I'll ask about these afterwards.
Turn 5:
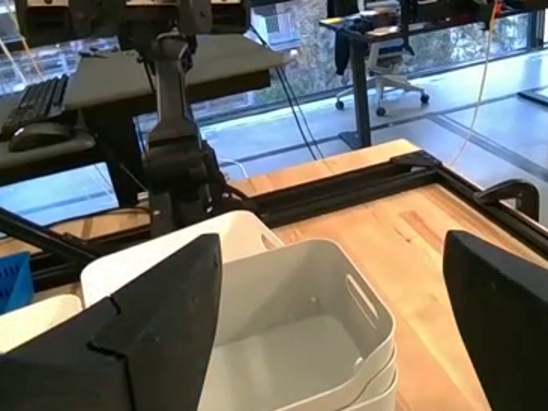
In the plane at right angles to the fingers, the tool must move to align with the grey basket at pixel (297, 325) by 5 mm to the left and 260 mm down.
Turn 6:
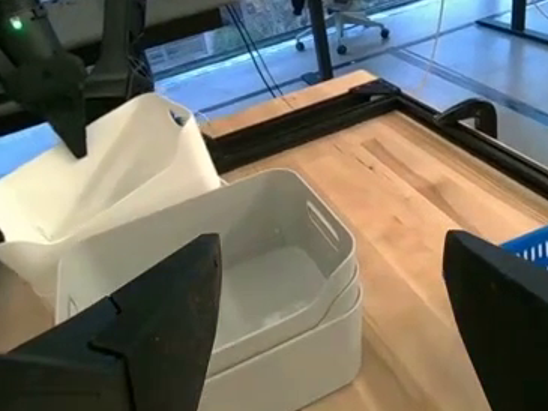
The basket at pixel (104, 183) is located 446 mm from the end effector's fingertips.
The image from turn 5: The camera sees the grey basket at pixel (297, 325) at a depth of 480 mm.
